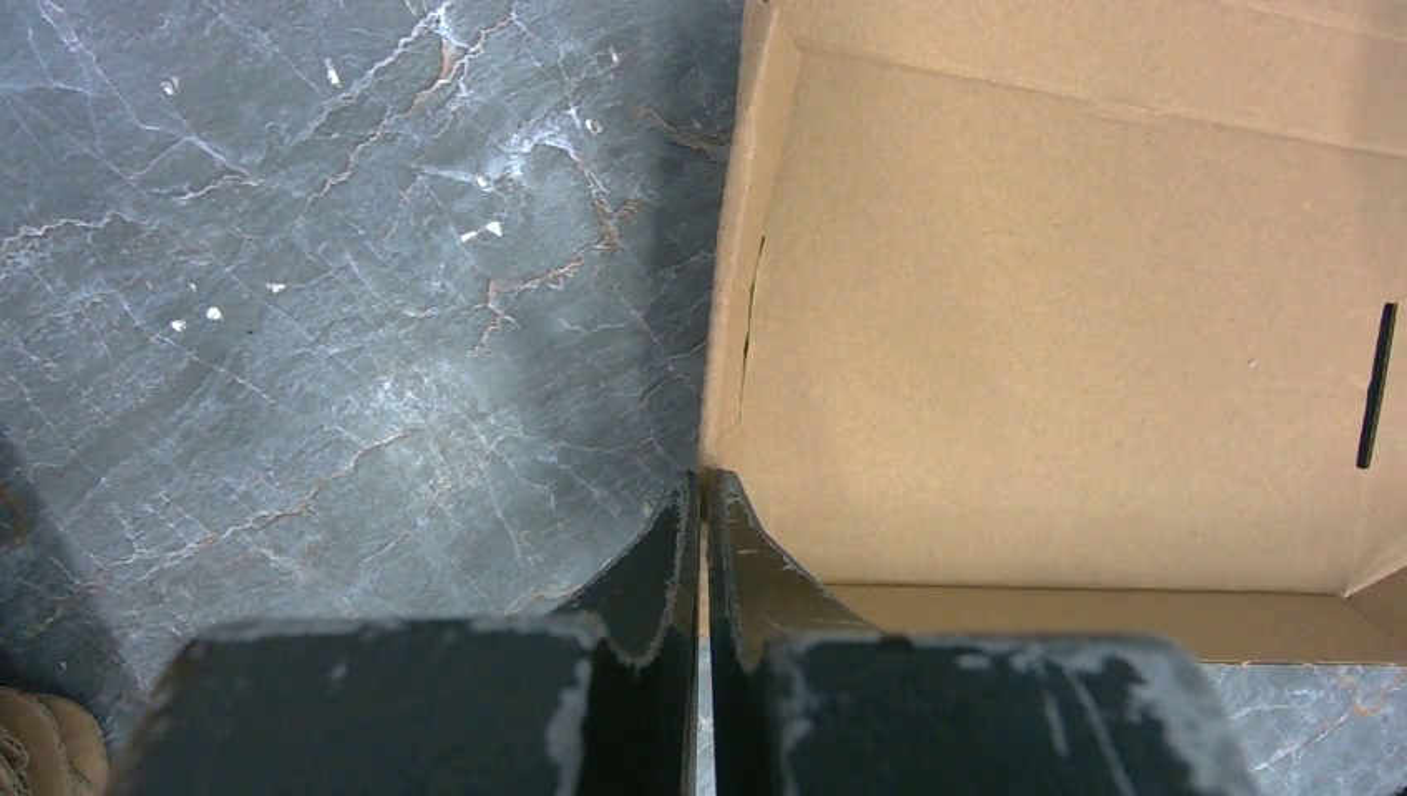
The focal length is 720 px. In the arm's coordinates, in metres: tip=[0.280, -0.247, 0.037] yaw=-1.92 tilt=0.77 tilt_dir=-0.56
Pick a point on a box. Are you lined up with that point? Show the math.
Box: pixel (1057, 398)
Where the gripper would land, going straight down: (684, 460)
Gap right in the image ≈ 0.101 m
Gap up in the image ≈ 0.011 m
Image right, in the arm's axes = (cos(yaw), sin(yaw)) = (cos(-1.92), sin(-1.92)) = (-0.342, -0.940)
Image up, in the arm's axes = (-sin(yaw), cos(yaw)) = (0.940, -0.342)
Move = gap right × image right + gap up × image up = 0.101 × (-0.342, -0.940) + 0.011 × (0.940, -0.342) = (-0.024, -0.099) m
New position = tip + move = (0.280, -0.247) + (-0.024, -0.099) = (0.256, -0.346) m
Length of the move = √((-0.024)² + (-0.099)²) = 0.102 m
Lined up (within 0.02 m)? 0.102 ≥ 0.02, so no
